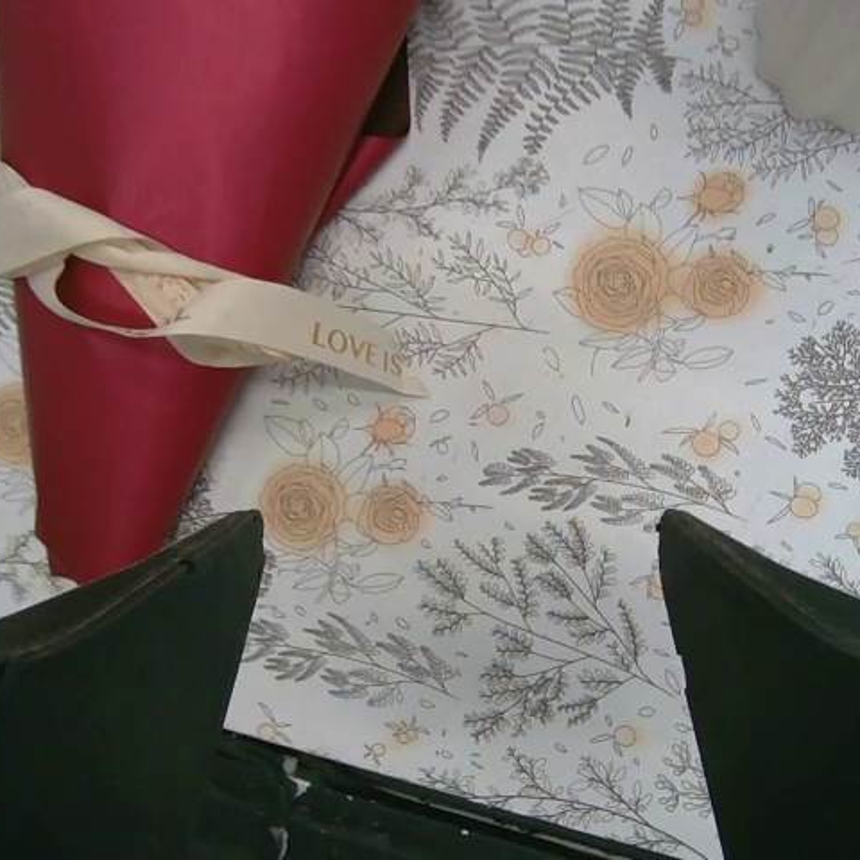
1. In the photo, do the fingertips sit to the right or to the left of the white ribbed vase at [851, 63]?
Left.
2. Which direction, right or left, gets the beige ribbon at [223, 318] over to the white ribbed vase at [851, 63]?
Right.
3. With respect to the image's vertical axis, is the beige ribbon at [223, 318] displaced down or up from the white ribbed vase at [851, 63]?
Down.
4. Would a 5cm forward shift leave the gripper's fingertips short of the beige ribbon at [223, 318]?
Yes.
